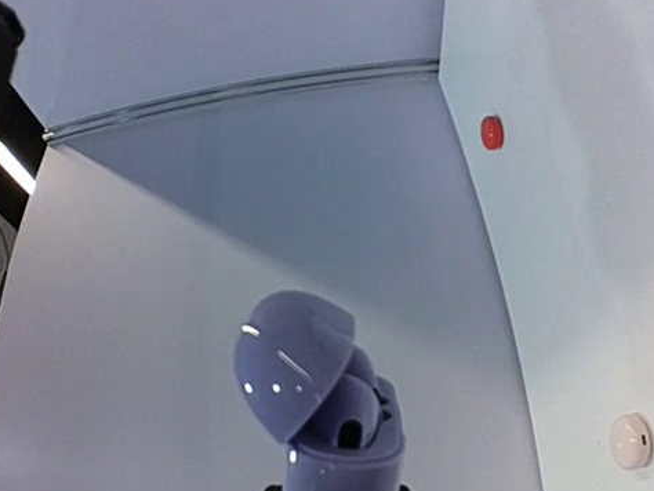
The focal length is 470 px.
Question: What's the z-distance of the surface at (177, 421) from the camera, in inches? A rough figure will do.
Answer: It's roughly 26 inches from the lens.

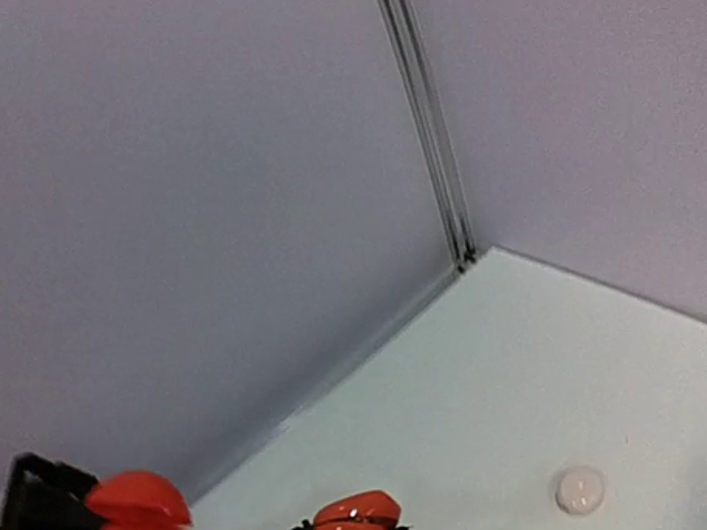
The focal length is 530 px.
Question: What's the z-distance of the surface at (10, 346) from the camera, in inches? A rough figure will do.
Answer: It's roughly 19 inches from the lens.

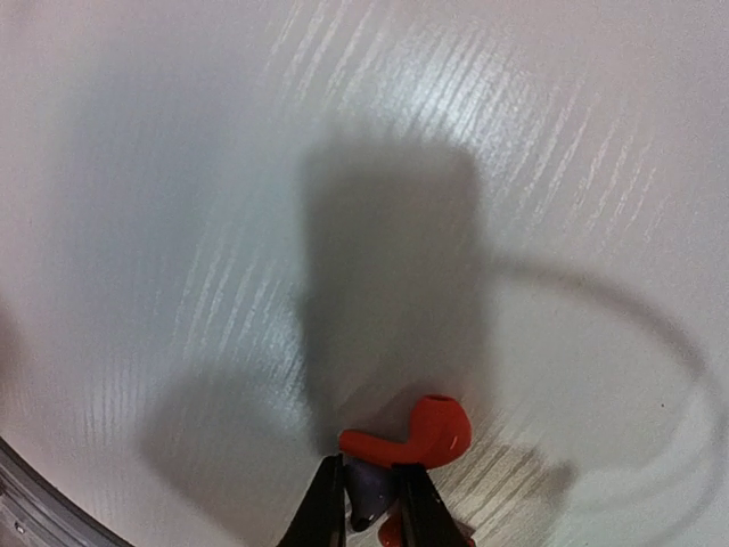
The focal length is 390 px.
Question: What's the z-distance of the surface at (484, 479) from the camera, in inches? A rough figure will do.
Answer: It's roughly 4 inches from the lens.

